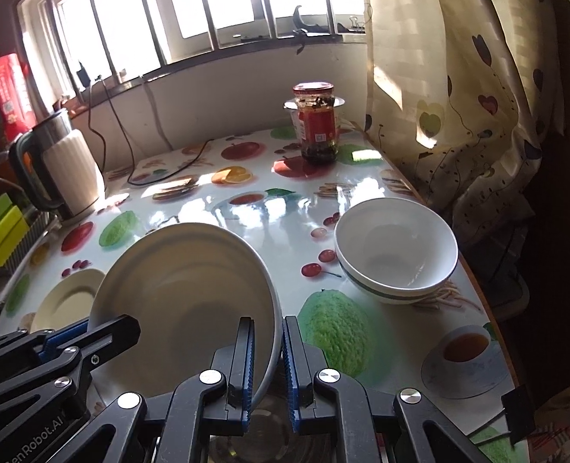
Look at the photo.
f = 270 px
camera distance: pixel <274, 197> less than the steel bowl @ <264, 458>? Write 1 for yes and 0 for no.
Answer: 0
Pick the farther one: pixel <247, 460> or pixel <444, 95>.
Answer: pixel <444, 95>
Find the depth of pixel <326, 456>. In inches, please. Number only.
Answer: 5.3
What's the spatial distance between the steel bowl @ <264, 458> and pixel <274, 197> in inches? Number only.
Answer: 12.8
